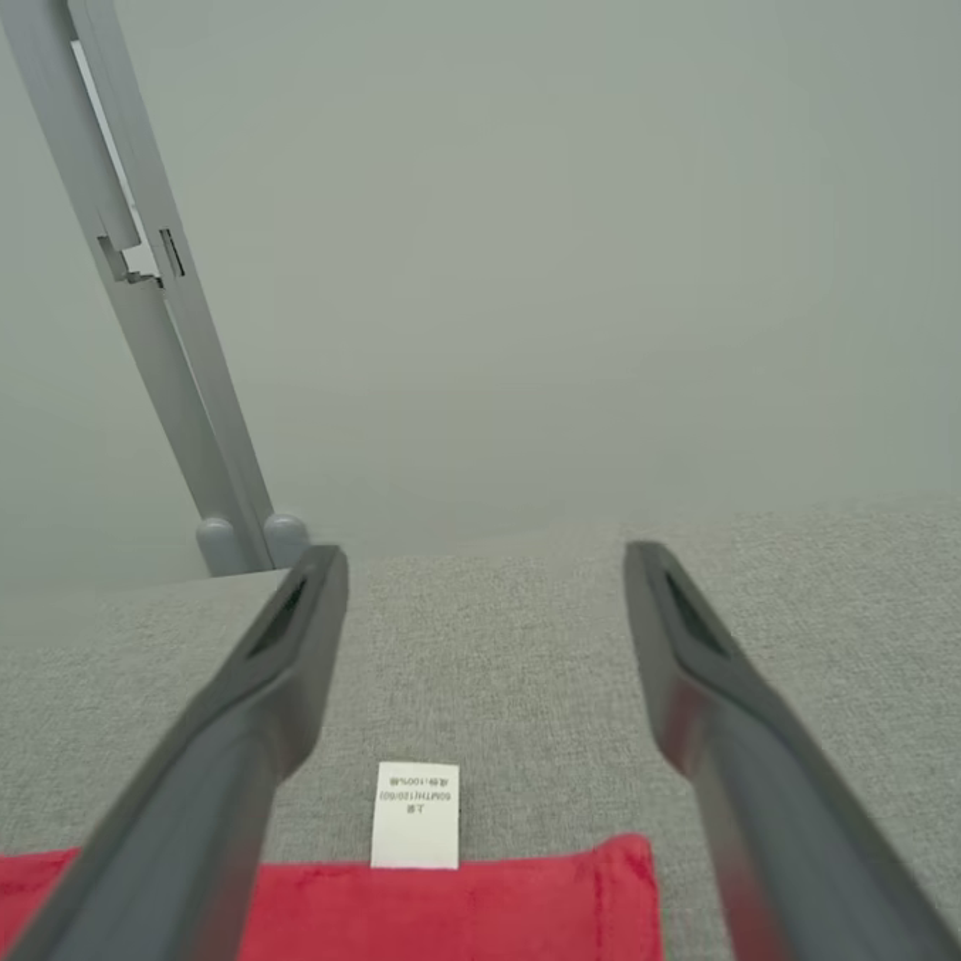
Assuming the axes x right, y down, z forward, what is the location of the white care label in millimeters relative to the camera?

-13, 89, 225

